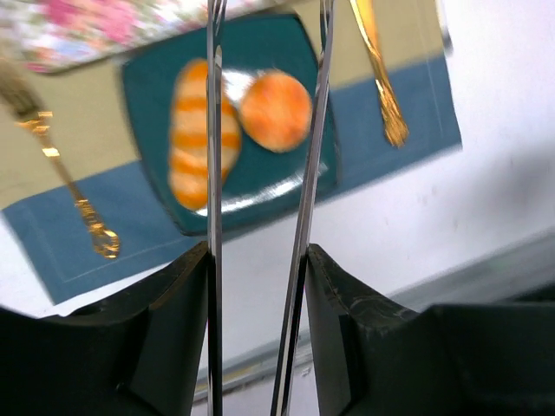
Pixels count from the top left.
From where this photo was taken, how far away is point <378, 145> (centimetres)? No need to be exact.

36cm from the camera.

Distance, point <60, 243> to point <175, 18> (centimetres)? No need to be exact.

Around 24cm.

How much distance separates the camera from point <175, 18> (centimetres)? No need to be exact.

About 31cm from the camera.

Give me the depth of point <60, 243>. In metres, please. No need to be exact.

Approximately 0.34m.

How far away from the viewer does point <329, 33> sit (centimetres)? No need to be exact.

Its depth is about 33cm.

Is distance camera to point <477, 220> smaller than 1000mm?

Yes

